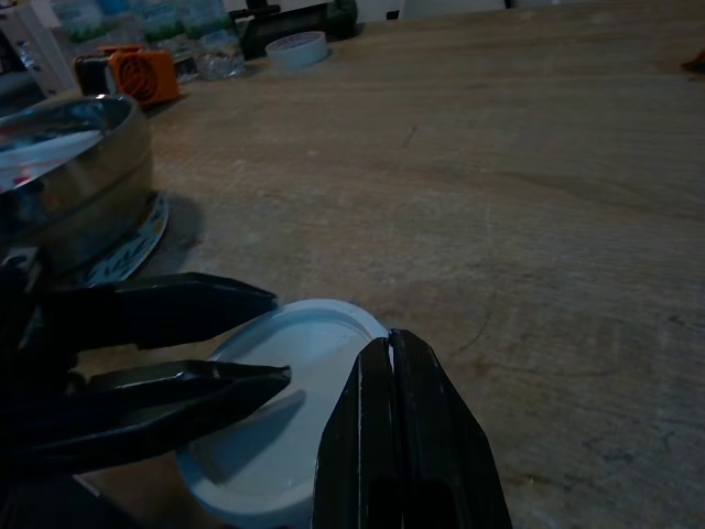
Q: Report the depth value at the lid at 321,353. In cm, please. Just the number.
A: 13.5
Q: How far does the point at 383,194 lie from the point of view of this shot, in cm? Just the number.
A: 28.2
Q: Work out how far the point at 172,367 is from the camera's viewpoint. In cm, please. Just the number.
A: 12.0
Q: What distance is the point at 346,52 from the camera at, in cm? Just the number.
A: 55.7
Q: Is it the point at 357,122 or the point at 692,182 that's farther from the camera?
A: point at 357,122
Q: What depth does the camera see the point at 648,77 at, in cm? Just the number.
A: 32.9
